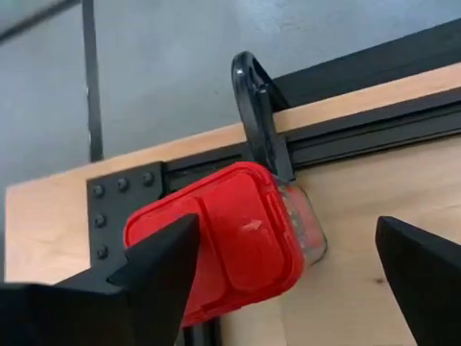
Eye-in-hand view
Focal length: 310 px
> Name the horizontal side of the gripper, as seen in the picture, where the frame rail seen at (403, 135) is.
Right
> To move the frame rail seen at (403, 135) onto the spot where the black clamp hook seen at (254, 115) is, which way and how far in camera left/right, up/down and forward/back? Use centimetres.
Left 7.5 cm / up 1.1 cm / forward 0.7 cm
